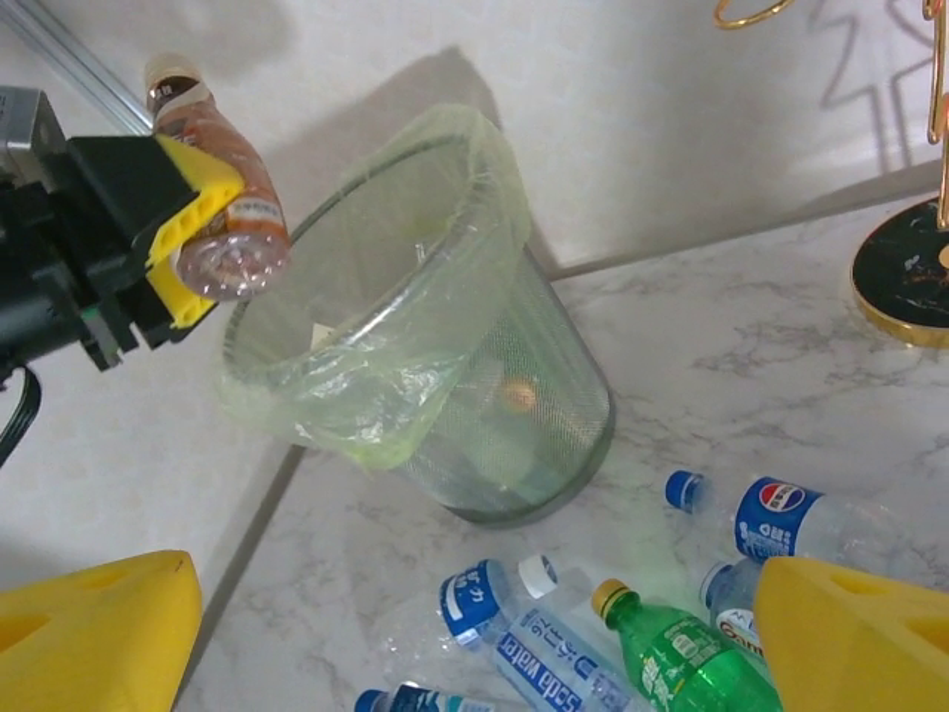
Input: In pixel coordinates where y counts downward from the top row, which of the green bottle at pixel 679,660 or the blue Pepsi label at pixel 773,511 has the larger y value?
Output: the green bottle
Input: If air were blown at the blue Pepsi label at pixel 773,511 from the photo's middle outward, which way would the blue Pepsi label at pixel 773,511 be pushed, left or right?
Output: right
Input: For 'the gripper does not have the green bottle at pixel 679,660 on its ___ side' to be inaccurate in the camera view, which word goes in the blank, left or right?
Output: right
Input: From the camera's view, which side of the gripper is the blue Pepsi label at pixel 773,511 not on, right or left?
Output: left
